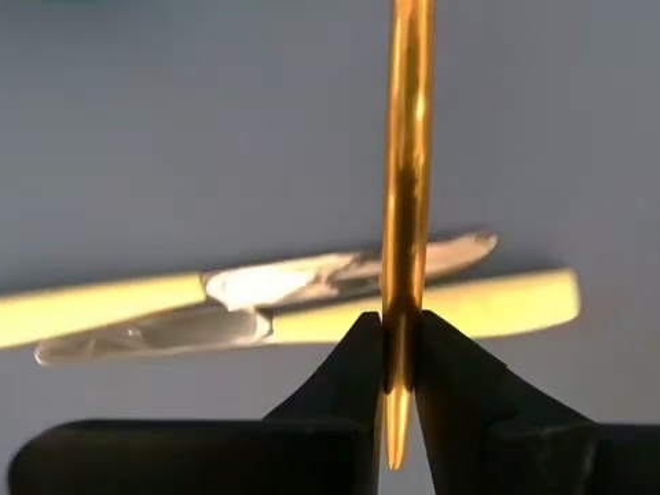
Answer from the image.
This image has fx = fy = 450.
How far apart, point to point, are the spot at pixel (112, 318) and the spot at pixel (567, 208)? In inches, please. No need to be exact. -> 7
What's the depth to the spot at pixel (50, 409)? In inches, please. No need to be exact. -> 8
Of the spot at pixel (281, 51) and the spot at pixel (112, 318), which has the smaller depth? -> spot at pixel (281, 51)
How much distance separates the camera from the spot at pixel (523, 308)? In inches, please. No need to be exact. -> 6
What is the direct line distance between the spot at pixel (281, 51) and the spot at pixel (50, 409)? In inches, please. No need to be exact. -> 7
